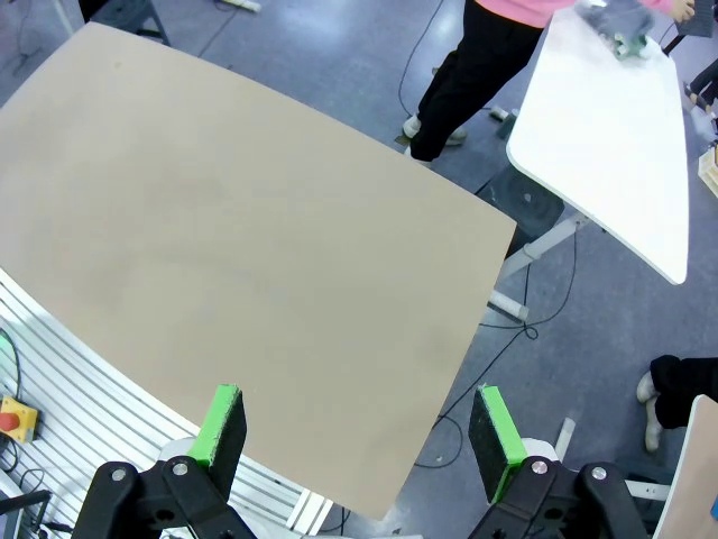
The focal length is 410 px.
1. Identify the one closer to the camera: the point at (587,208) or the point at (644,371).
The nearer one is the point at (587,208).
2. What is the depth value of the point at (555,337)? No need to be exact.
It's roughly 167 cm from the lens.
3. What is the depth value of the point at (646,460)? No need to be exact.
It's roughly 158 cm from the lens.
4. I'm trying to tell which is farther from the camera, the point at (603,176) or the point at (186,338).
The point at (603,176) is the farther one.
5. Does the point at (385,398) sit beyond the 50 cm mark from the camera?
yes
